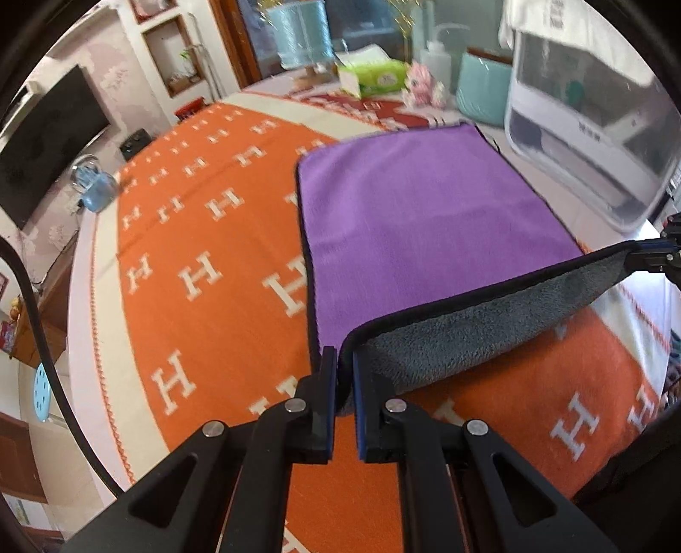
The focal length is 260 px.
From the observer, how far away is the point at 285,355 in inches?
7.67

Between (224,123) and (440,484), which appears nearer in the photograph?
(440,484)

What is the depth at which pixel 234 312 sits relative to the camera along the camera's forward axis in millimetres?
222

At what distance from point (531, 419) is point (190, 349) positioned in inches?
11.56

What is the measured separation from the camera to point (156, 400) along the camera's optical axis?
0.183 metres

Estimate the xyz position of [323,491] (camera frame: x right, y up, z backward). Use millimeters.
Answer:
(-11, -147, -136)

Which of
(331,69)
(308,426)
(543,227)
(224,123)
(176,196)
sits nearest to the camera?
(308,426)

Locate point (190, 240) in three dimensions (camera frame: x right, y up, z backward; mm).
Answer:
(-185, 47, -286)

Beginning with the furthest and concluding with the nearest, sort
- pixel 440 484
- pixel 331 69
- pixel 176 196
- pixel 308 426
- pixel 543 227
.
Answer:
1. pixel 331 69
2. pixel 176 196
3. pixel 543 227
4. pixel 308 426
5. pixel 440 484

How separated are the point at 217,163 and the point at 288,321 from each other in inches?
13.09

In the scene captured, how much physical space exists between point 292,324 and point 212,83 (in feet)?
6.450

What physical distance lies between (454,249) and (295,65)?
0.600 metres

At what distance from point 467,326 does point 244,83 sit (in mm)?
1694

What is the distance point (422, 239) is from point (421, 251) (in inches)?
0.57

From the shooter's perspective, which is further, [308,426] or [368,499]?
[368,499]

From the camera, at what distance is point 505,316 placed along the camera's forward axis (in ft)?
0.397

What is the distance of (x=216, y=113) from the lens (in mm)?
567

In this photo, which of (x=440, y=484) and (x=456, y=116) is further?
(x=456, y=116)

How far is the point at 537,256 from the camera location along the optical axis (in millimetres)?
202

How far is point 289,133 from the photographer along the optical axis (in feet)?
1.285

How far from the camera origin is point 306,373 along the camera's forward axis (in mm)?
186

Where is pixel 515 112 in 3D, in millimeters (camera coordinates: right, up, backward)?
(241, 229, -249)

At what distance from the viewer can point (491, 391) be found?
15.6 cm
